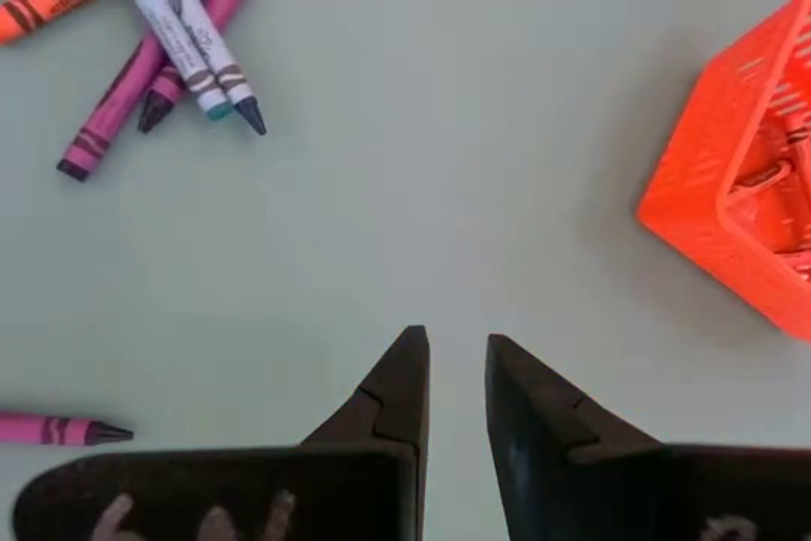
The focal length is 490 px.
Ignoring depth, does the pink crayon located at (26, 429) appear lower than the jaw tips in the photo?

Yes.

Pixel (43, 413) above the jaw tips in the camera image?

No.

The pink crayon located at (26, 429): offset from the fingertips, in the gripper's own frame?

Left: 12.8 cm, down: 4.0 cm, forward: 2.4 cm.

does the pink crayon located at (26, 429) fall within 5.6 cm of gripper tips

No.

